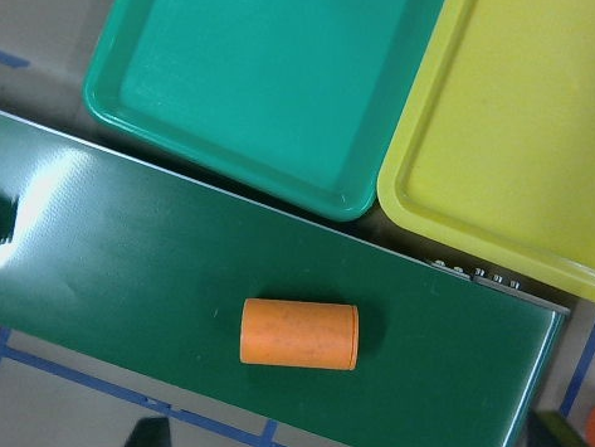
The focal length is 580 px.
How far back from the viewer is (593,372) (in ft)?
1.705

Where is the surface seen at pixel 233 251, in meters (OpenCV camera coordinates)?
(-0.048, 0.021, 0.437)

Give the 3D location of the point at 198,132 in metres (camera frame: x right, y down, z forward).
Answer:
(-0.085, -0.077, 0.496)

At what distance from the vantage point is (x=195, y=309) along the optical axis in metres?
0.440

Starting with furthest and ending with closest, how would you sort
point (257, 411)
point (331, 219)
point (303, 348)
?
point (331, 219)
point (257, 411)
point (303, 348)

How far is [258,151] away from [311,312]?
0.501ft

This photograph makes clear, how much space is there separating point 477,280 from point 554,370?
15.3 centimetres

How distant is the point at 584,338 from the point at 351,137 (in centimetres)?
27.4

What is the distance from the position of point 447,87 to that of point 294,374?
0.883 ft

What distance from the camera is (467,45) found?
0.490 m

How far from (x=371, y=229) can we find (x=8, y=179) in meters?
0.290

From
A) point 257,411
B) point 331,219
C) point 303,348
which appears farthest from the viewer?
point 331,219

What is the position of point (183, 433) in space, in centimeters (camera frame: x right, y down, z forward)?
(-10.1, 18.6, 51.9)

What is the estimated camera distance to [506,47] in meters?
0.490

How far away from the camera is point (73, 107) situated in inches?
19.55

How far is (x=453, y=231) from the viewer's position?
1.566 ft

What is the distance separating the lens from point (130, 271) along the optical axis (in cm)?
43.8

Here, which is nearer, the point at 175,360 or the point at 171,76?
the point at 175,360

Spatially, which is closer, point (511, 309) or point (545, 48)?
point (511, 309)

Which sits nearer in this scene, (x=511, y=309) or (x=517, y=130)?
(x=511, y=309)

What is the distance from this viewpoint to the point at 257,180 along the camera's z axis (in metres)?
0.475

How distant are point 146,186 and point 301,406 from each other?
0.664 ft

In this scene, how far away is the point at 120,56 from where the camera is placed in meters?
0.480
